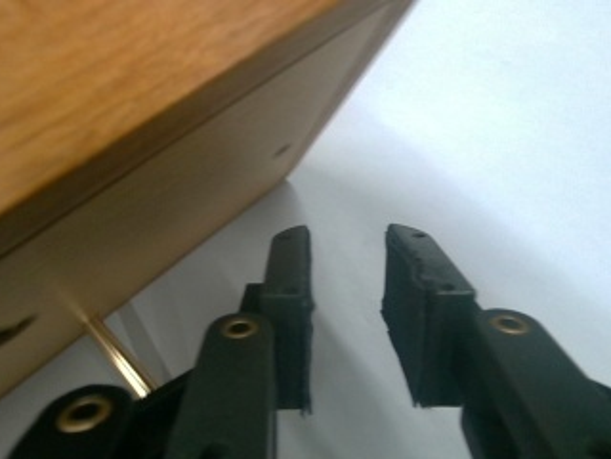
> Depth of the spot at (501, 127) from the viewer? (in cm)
It's roughly 18 centimetres from the lens.
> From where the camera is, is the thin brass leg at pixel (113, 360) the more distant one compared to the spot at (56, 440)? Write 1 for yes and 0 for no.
1
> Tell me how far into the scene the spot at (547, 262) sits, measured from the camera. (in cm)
Looks like 15 centimetres.
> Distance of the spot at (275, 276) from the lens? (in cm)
It's about 8 centimetres away.
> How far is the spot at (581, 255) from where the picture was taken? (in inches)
Somewhere near 6 inches.
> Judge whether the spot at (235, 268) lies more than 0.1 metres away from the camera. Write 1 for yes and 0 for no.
1
